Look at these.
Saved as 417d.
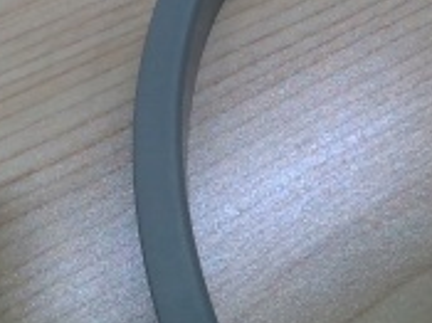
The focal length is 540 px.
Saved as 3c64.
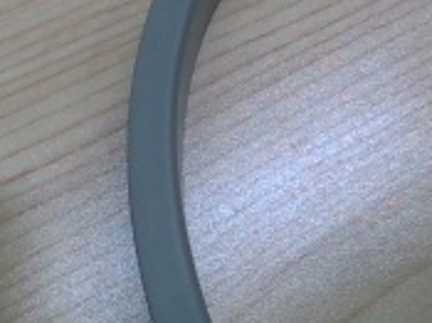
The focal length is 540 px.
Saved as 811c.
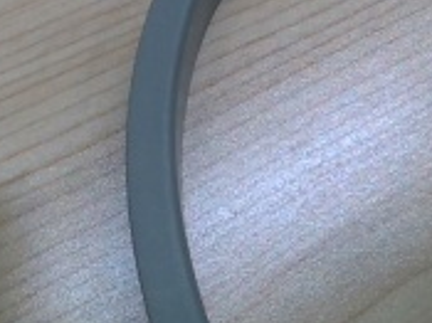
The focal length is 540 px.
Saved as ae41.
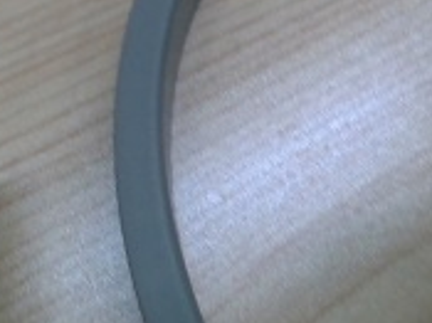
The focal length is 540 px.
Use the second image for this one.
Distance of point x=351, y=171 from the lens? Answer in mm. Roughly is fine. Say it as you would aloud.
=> one hundred three millimetres
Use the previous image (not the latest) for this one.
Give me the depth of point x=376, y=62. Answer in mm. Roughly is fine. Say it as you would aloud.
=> one hundred thirteen millimetres
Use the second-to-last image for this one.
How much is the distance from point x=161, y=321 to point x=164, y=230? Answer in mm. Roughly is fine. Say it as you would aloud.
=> thirteen millimetres
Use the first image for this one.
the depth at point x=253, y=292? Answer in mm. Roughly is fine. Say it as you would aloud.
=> ninety-four millimetres
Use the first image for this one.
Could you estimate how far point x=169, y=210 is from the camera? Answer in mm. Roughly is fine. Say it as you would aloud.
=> seventy-five millimetres
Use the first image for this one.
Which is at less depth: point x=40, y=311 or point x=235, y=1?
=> point x=40, y=311
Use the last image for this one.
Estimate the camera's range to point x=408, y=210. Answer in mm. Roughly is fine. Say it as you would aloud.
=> one hundred millimetres
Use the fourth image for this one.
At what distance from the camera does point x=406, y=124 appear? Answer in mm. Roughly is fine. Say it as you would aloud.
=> one hundred seven millimetres
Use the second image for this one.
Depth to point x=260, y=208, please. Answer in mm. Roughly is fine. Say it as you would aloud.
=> one hundred millimetres
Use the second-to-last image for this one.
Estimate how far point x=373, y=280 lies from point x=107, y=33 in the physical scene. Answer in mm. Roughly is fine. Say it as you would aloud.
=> seventy-three millimetres
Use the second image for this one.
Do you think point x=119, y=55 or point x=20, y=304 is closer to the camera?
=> point x=20, y=304
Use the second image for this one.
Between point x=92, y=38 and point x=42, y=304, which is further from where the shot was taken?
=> point x=92, y=38
